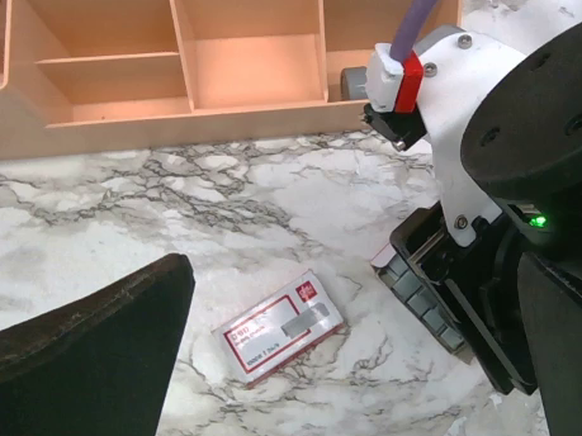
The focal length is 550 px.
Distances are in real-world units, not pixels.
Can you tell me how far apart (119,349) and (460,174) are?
135 mm

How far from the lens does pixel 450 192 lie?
0.672ft

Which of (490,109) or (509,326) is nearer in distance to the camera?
(490,109)

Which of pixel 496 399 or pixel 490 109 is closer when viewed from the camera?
pixel 490 109

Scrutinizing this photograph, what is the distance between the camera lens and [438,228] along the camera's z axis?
223 millimetres

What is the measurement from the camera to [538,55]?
0.139 metres

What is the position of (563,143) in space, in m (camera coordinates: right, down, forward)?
(0.056, -0.015, 0.105)

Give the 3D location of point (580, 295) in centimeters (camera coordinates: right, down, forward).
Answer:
(5.8, 1.6, 10.2)

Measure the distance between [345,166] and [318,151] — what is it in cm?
2.1

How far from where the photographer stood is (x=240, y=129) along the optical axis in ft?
1.176

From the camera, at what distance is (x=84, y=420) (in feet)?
0.333

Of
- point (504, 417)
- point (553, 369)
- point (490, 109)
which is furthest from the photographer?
point (504, 417)

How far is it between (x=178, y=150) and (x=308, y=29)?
116mm

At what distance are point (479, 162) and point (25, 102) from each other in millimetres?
262

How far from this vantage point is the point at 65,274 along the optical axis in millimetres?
355

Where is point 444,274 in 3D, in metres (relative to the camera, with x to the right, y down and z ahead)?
(0.060, 0.022, 0.210)

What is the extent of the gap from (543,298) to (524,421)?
241 mm

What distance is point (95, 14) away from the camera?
0.331 m

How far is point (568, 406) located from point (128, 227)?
0.301 meters

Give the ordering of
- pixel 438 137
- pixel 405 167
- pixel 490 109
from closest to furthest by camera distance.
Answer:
pixel 490 109
pixel 438 137
pixel 405 167

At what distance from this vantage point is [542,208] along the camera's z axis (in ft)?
0.372

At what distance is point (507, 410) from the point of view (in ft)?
1.059

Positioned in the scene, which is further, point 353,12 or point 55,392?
point 353,12
